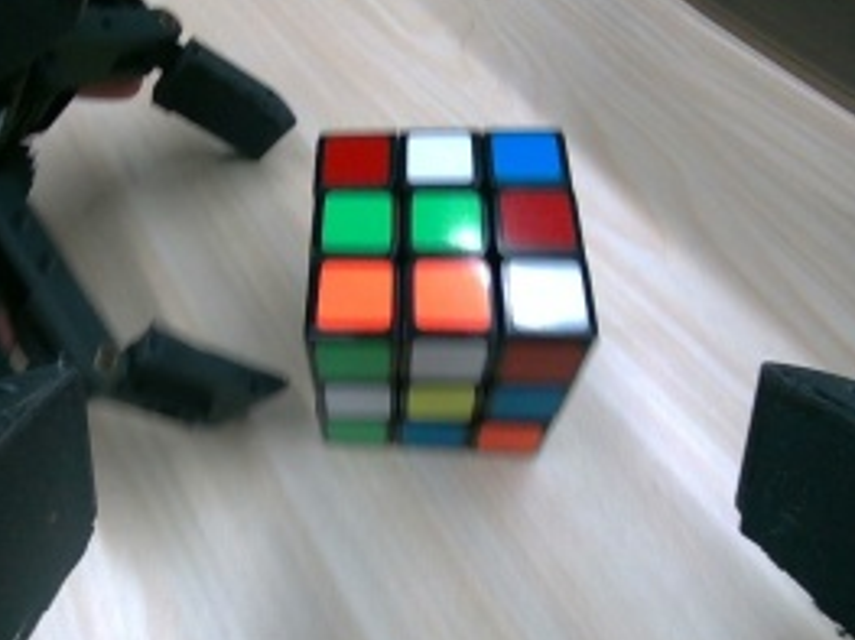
(1) From this photo, how wide is the cube near x=450, y=287? I need it in centimetres.
Solution: 5.5 centimetres
(2) How far is the cube near x=450, y=287 from me, looking through this camera? I need it in centimetres.
Solution: 13.8 centimetres
